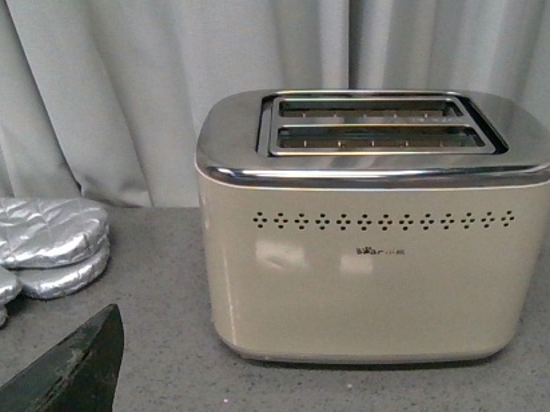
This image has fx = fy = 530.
Q1. What side-to-side motion aligns the claw with the toaster at (375, 219)? (in millimetres)
A1. Should be 46 millimetres right.

